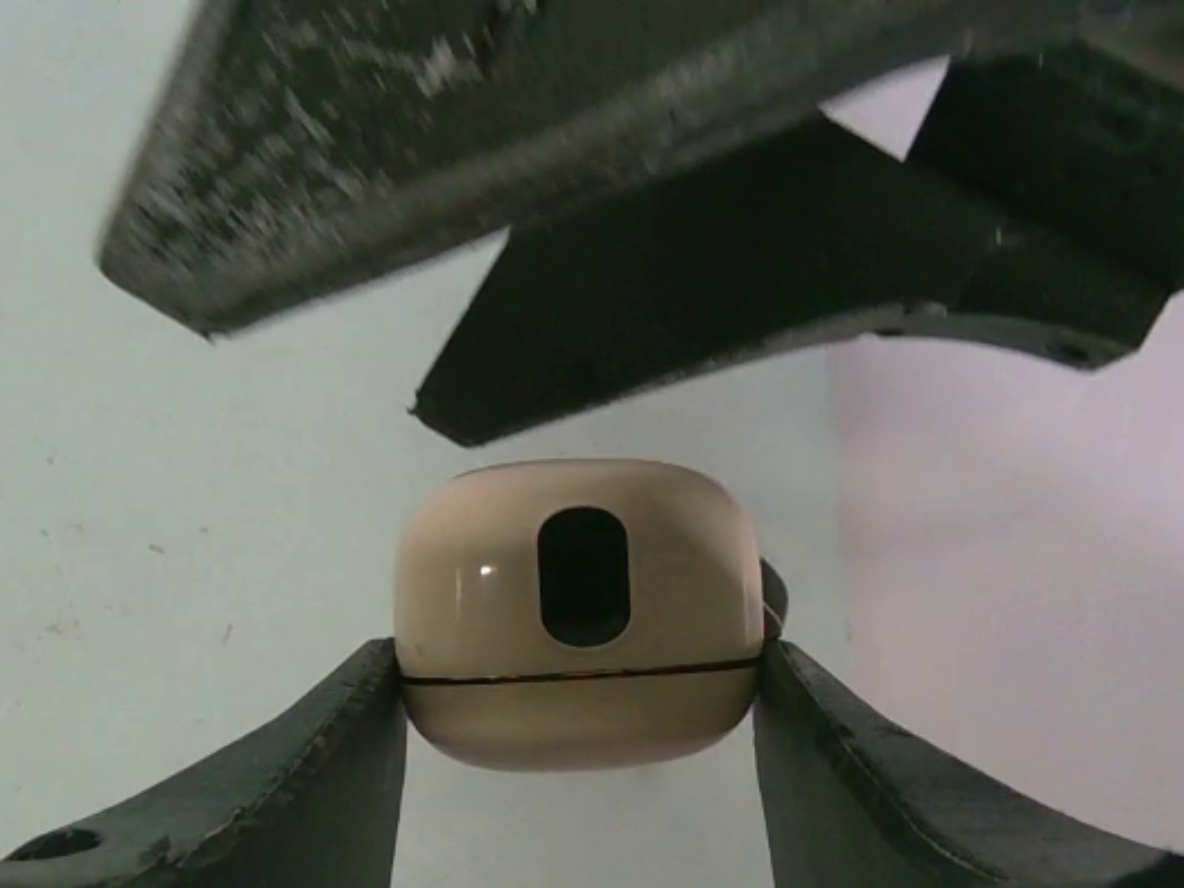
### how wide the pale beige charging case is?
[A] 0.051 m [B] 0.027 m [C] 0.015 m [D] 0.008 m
[A]

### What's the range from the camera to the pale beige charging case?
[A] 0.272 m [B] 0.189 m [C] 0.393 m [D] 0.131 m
[D]

